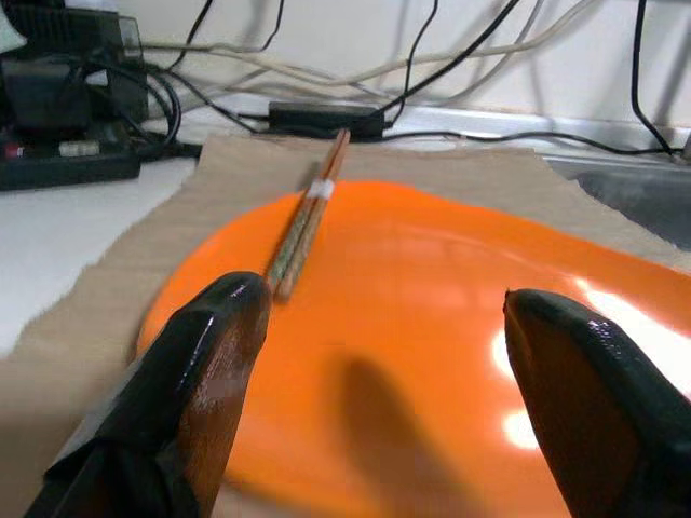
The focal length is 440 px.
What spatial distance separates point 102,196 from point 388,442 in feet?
0.93

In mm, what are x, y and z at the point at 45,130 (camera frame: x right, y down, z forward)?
(-214, -90, 307)

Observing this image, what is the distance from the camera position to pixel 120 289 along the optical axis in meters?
0.20

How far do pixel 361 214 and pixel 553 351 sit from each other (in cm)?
20.6

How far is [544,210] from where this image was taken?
1.119 feet

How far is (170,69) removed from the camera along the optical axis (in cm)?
52.2

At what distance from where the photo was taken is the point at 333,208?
277 millimetres

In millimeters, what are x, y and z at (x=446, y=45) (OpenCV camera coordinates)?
(119, -258, 531)

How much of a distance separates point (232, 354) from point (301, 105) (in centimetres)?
48.7

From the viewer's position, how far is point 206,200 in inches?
11.94

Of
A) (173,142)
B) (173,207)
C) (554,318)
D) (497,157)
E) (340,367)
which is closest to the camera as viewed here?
(554,318)

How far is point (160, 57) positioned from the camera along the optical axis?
1.703ft

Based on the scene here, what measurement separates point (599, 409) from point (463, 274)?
6.25 inches

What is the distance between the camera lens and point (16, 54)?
409mm

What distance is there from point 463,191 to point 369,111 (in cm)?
20.9

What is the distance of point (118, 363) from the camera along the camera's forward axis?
154 mm

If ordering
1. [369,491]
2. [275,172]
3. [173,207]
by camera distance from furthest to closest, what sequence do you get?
[275,172] > [173,207] > [369,491]

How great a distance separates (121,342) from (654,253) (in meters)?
0.31

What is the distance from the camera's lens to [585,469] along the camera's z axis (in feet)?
0.23

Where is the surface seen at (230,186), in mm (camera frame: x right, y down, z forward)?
(-88, -53, 327)

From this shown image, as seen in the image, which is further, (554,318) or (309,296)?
(309,296)

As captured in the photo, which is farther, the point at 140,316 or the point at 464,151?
the point at 464,151
